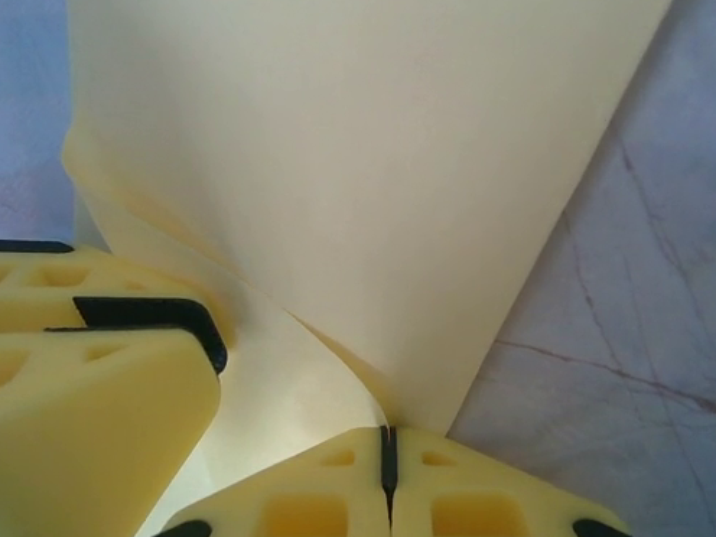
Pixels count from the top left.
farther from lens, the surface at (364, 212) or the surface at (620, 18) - the surface at (364, 212)
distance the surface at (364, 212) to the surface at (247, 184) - 2 centimetres
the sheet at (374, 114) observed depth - 7 centimetres
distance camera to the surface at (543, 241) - 7 centimetres
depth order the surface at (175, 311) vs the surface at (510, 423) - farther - the surface at (175, 311)
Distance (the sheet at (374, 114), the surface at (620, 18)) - 3 centimetres
